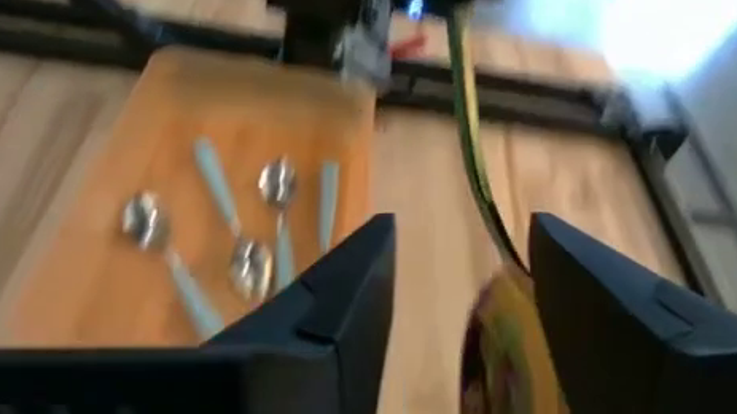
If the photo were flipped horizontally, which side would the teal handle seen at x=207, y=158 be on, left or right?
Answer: right
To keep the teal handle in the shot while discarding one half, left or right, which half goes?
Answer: right
